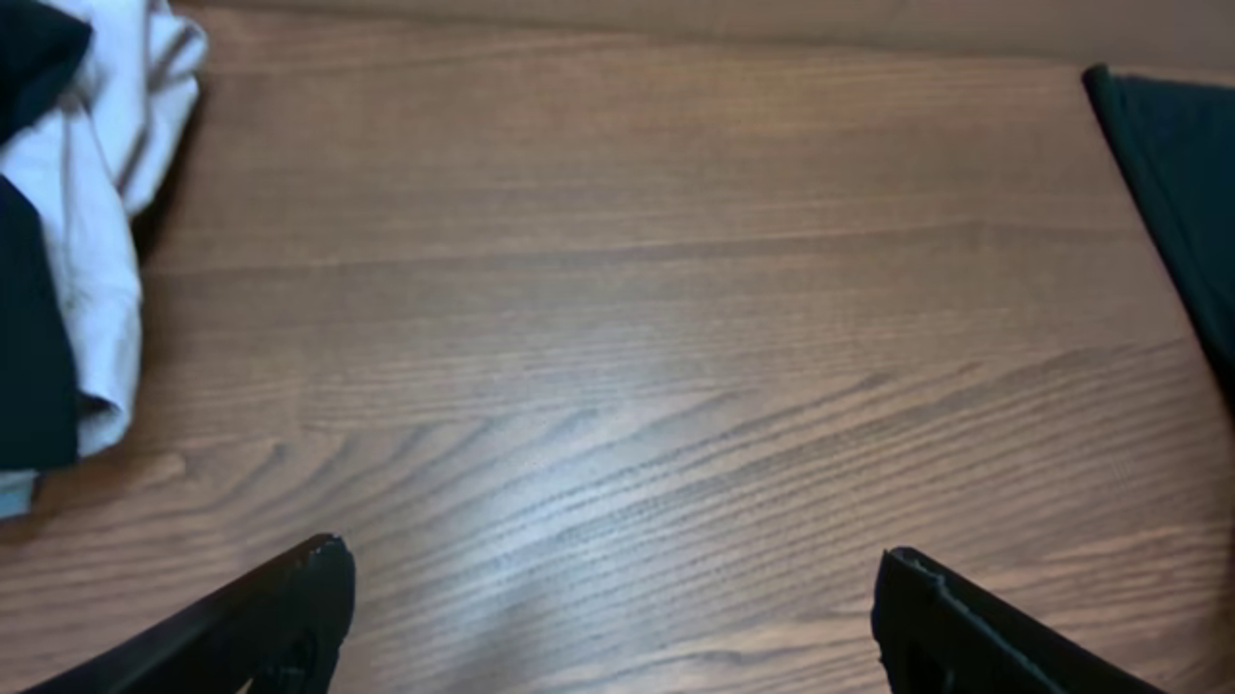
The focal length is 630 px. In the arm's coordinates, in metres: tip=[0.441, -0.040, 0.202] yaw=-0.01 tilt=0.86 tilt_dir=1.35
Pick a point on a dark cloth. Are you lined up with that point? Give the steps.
Dark cloth: pixel (45, 37)
Spot straight below the gripper: (501, 586)
Offset right in the picture ~ -0.183 m
Offset up in the picture ~ 0.178 m
Picture right, in the arm's axes = (cos(yaw), sin(yaw)) = (cos(-0.01), sin(-0.01)) = (1.000, -0.010)
Picture up, in the arm's axes = (-sin(yaw), cos(yaw)) = (0.010, 1.000)
Move = offset right * picture right + offset up * picture up = -0.183 * (1.000, -0.010) + 0.178 * (0.010, 1.000) = (-0.181, 0.180) m
Goal = tip + move = (0.441, -0.040) + (-0.181, 0.180) = (0.260, 0.140) m
Length of the move = sqrt((-0.181)**2 + 0.180**2) = 0.255 m
Lined up (within 0.02 m)? 0.255 >= 0.02, so no
